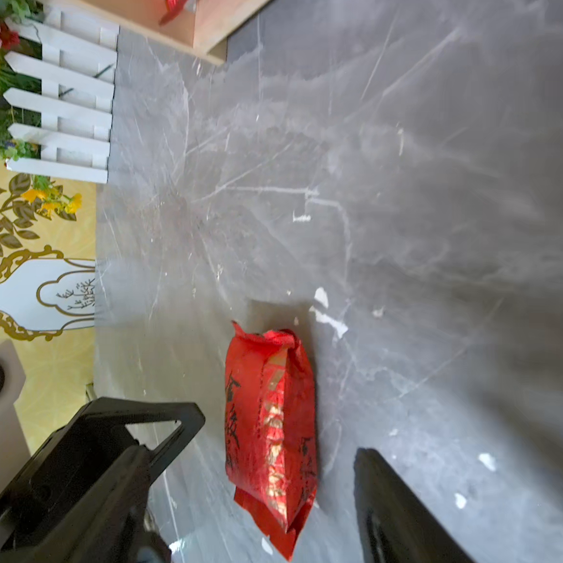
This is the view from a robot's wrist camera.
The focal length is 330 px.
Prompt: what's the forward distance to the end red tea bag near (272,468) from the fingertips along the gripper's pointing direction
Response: 0.034 m

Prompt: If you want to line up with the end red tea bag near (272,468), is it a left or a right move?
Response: right

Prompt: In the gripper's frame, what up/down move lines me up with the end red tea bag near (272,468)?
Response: down 0.050 m

